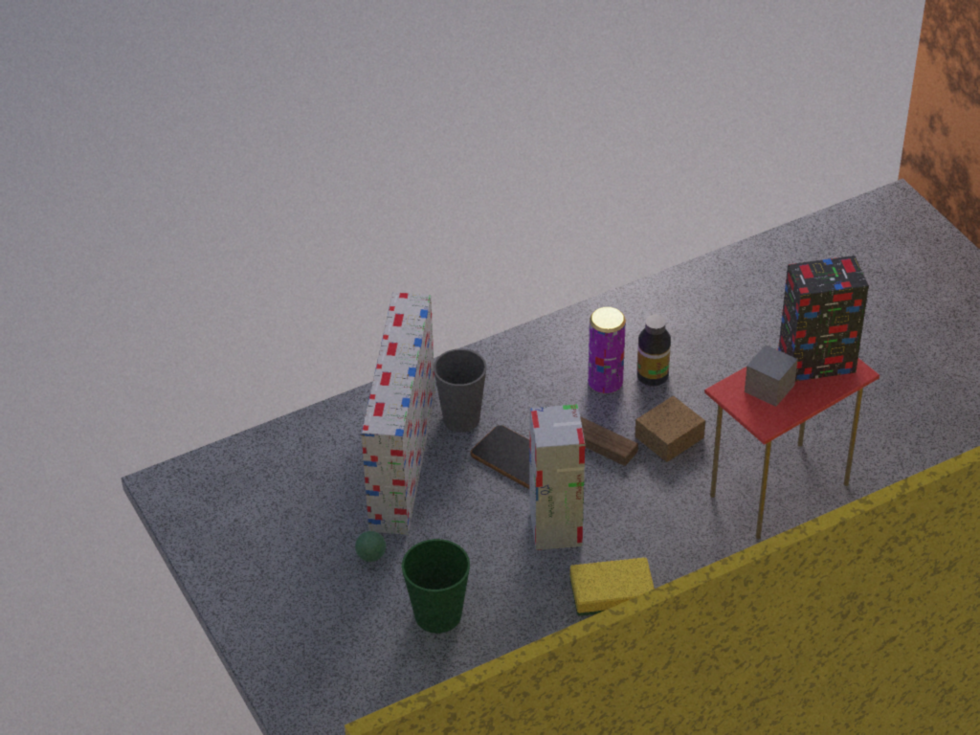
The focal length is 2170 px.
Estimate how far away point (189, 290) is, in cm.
472.4
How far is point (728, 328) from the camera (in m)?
3.33
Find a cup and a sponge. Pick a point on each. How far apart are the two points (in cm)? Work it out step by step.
Cup: at (460, 388), depth ≈ 310.3 cm
Sponge: at (609, 584), depth ≈ 293.6 cm
Offset in the image plane ≈ 33.4 cm
Depth offset = 310.3 − 293.6 = 16.7 cm
Total distance = √(offset in the image plane² + depth offset²) = √(33.4² + 16.7²) = 37.3 cm
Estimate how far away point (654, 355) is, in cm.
320.2
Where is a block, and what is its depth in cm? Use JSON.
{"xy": [608, 442], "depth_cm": 313.7}
